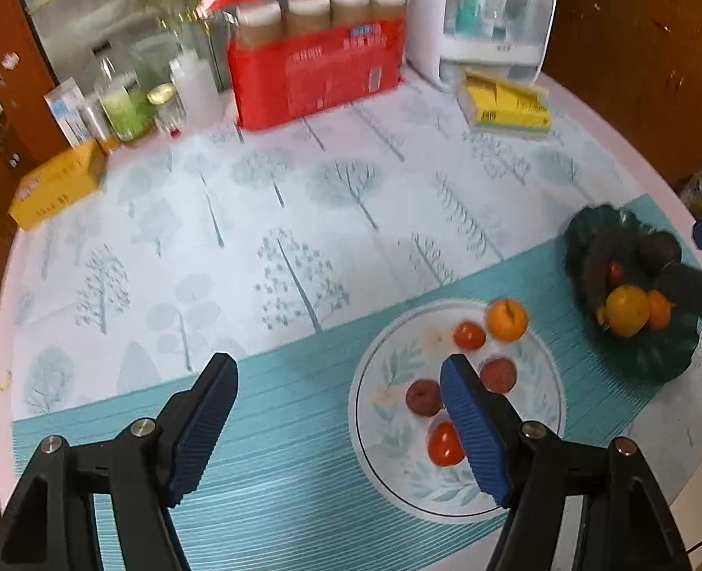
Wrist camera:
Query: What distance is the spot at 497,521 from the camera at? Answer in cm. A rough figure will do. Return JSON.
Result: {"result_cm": 22}
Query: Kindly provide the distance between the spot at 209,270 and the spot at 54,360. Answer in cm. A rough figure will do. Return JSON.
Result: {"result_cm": 22}
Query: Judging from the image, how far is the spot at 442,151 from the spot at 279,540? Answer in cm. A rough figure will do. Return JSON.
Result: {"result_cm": 48}
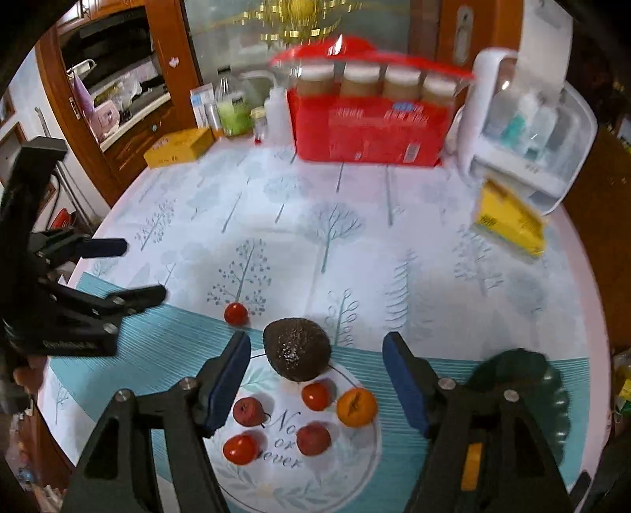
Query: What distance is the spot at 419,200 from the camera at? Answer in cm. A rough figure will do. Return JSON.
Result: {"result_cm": 36}
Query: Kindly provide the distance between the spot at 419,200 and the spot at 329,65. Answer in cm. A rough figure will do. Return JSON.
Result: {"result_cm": 26}
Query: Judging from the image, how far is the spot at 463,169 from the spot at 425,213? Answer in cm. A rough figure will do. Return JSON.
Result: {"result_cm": 16}
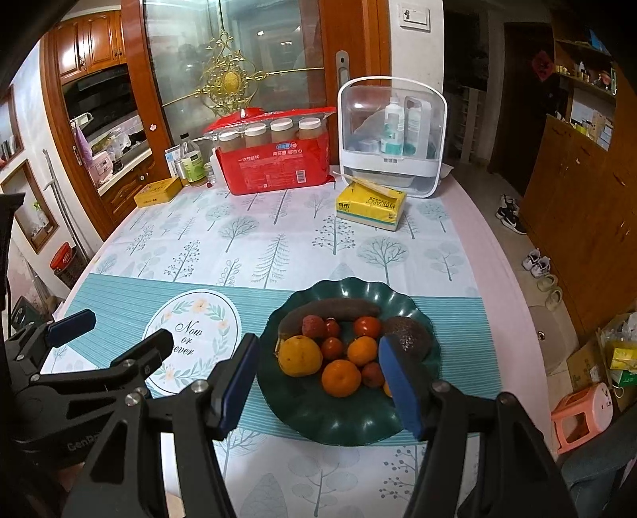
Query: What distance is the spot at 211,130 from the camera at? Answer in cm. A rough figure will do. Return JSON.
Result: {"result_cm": 49}
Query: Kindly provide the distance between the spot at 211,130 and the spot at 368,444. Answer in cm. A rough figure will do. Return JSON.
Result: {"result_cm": 69}
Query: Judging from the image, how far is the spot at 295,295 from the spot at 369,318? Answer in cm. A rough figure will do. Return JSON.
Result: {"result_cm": 11}
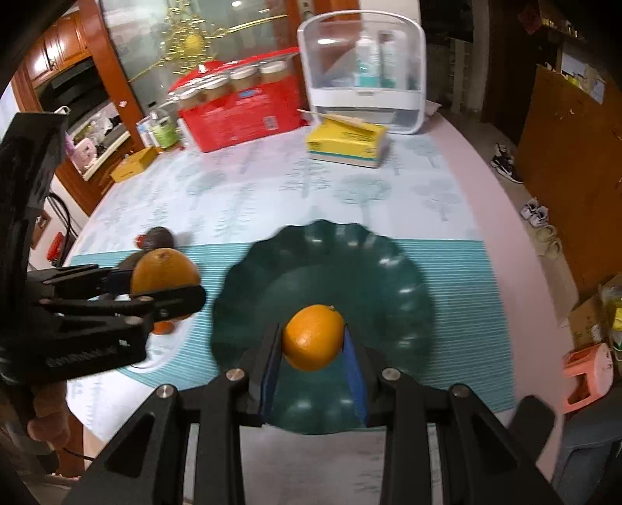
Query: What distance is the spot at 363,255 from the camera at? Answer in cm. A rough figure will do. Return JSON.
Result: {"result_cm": 27}
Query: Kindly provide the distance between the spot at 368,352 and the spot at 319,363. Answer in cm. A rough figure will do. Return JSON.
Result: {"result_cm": 3}
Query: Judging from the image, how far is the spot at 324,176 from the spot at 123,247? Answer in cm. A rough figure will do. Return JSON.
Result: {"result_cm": 44}
